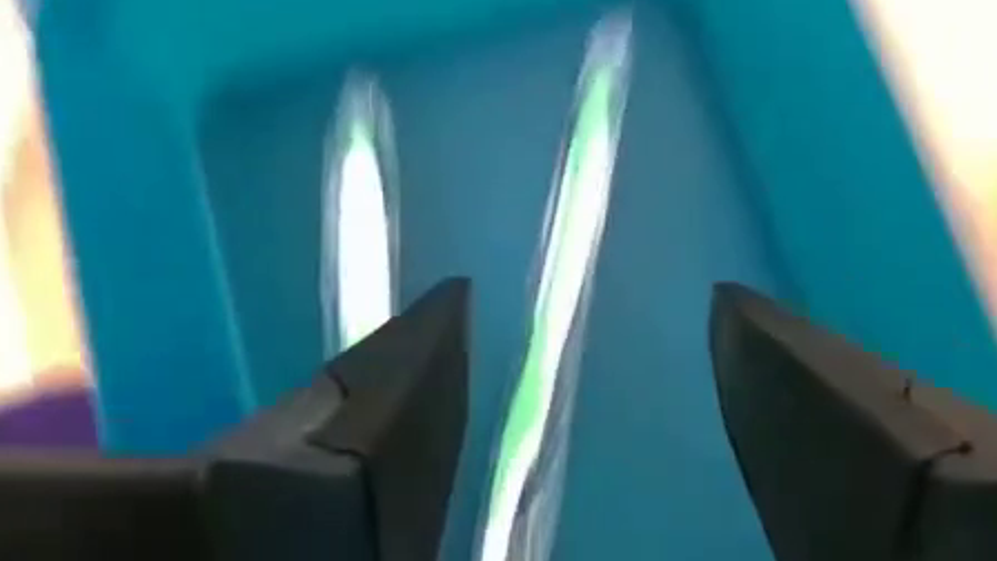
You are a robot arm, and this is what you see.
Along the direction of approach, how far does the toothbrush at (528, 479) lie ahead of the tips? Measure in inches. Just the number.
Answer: 2.4
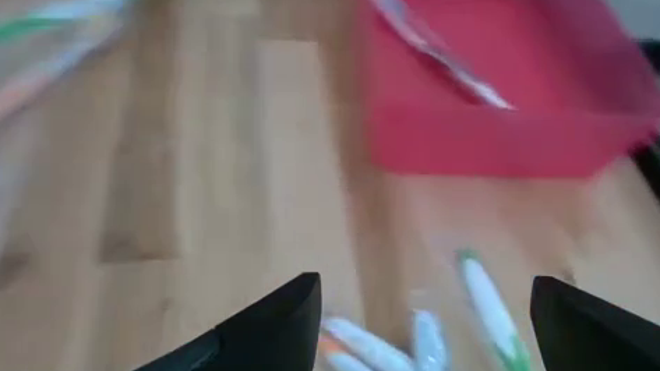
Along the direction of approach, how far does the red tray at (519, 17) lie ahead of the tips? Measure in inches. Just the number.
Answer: 14.4
